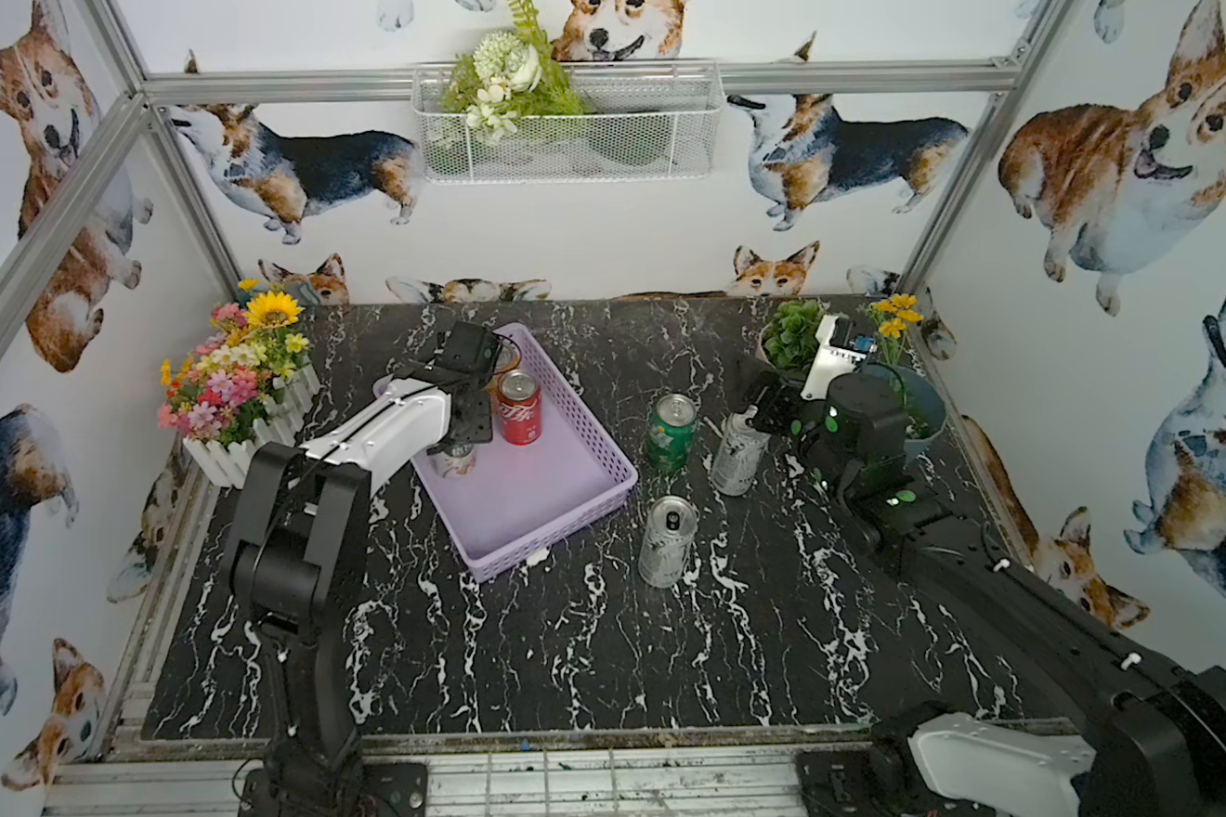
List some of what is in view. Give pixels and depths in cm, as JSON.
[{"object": "green soda can", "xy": [671, 435], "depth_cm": 95.6}, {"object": "red cola can", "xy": [520, 391], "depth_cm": 97.5}, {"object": "green artificial succulent plant", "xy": [792, 336], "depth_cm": 99.8}, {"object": "white green flower bunch", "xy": [512, 75], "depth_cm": 79.2}, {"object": "aluminium frame rail", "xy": [123, 810], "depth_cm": 76.1}, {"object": "colourful artificial flower bouquet", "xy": [219, 393], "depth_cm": 89.3}]
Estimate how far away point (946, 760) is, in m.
0.614
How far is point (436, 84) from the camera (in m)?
0.922
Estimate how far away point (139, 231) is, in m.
0.950
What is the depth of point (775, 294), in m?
1.276
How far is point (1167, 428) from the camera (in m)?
0.766
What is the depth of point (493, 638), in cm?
86.9
